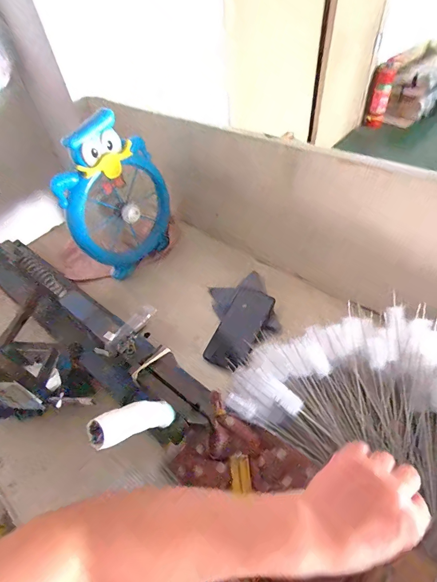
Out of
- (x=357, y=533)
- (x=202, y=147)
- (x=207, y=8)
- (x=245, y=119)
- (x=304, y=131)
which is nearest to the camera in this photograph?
(x=357, y=533)

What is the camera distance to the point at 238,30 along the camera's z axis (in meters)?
1.37

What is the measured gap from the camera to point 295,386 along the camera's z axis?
424 millimetres

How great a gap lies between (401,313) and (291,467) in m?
0.23

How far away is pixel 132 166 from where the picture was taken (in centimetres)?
65.4

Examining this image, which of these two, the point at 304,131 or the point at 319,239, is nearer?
the point at 319,239

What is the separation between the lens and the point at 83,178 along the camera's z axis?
1.909 feet

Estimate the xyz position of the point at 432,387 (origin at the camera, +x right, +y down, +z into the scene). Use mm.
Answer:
(258, 116, 389)

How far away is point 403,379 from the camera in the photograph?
0.40 m

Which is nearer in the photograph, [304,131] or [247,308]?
[247,308]

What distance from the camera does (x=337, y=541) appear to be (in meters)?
0.26

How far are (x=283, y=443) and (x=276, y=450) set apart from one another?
0.041 ft

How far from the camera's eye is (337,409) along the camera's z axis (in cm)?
41.9

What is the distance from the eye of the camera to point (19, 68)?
2.814 ft

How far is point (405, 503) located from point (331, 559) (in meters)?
0.07

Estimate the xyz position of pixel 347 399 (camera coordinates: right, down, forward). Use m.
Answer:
(0.167, 0.140, 0.416)

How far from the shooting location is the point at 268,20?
1.44 meters

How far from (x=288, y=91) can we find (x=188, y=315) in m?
1.63

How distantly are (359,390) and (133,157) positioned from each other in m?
0.58

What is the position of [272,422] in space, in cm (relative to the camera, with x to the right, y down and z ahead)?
(7.3, 18.0, 43.9)

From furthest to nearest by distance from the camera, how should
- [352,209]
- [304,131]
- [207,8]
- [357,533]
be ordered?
[304,131] > [207,8] > [352,209] > [357,533]

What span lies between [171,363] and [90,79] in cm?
87.4

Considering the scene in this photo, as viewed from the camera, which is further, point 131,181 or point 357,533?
point 131,181
